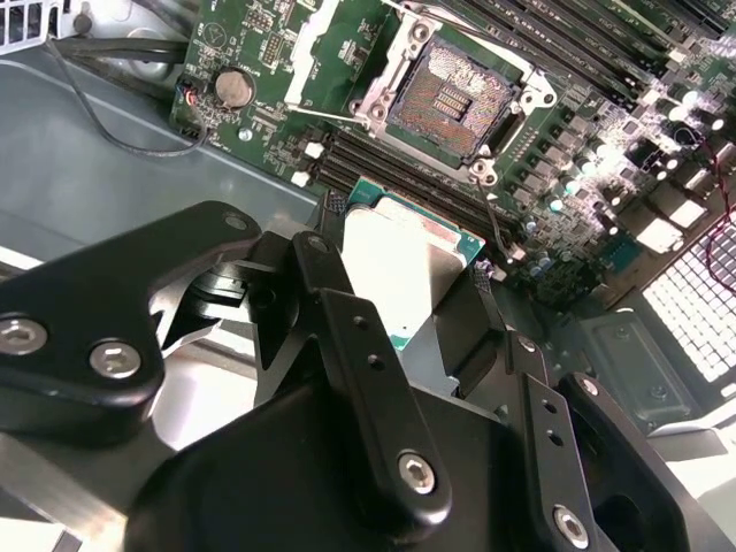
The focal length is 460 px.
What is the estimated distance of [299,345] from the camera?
0.095 metres

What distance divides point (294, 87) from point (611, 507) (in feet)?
0.798

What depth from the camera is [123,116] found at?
0.258 meters

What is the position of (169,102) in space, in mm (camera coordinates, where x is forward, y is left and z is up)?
(281, 122, 105)

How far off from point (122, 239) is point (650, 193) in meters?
0.306

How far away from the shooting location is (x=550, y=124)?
0.266m

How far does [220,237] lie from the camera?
101 mm

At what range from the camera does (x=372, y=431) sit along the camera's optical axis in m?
0.068

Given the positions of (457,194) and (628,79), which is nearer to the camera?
(628,79)

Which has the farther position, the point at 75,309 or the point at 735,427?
the point at 735,427

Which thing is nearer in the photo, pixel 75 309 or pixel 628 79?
pixel 75 309

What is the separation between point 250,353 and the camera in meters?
0.172

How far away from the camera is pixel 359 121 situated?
10.22 inches

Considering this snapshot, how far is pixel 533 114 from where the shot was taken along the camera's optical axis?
0.864ft

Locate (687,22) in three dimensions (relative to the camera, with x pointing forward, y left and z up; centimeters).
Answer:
(23.2, -16.5, 12.9)

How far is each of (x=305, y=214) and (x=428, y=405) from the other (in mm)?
206

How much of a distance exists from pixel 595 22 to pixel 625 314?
17.1cm

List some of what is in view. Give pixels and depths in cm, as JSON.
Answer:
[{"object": "cpu", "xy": [403, 268], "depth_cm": 15.0}]
